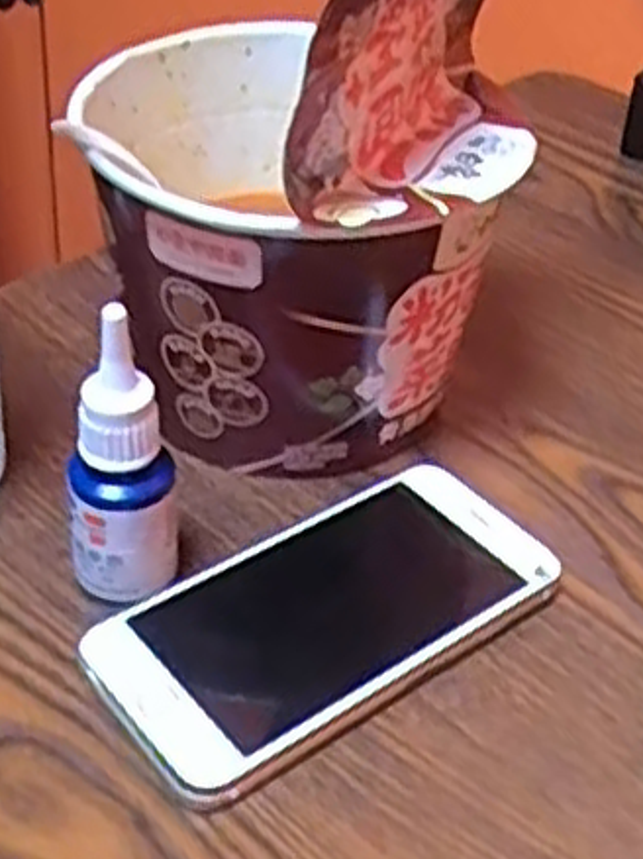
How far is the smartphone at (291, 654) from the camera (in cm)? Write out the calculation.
Edge pixels: (129, 737), (492, 505)
Physical size across the view: about 12.6 cm
Size in the image = sqrt((492 - 129)^2 + (737 - 505)^2) = 431 px
Focal length: about 1260 px
Depth = focal length * physical size / size in the image = 1260 * 12.6 / 431 = 36.8 cm
